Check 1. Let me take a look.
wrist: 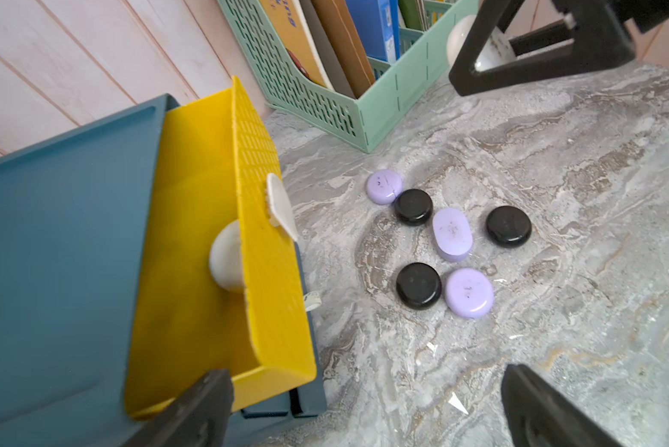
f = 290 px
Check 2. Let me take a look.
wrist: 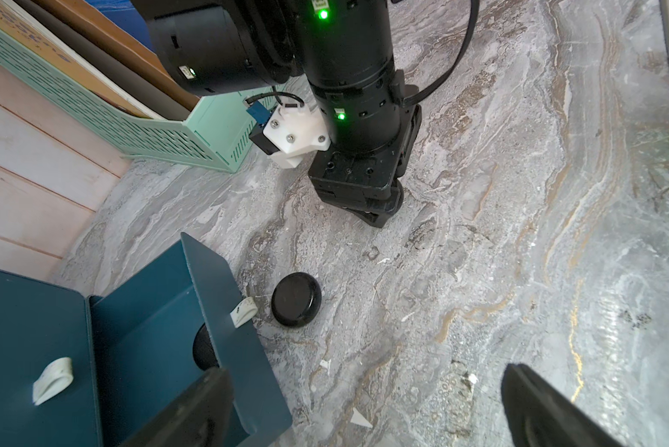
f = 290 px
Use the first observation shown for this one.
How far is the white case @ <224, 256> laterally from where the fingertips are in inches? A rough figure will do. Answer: 3 in to the left.
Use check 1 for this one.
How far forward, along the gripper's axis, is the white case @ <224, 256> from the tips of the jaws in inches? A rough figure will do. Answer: Approx. 3 in.
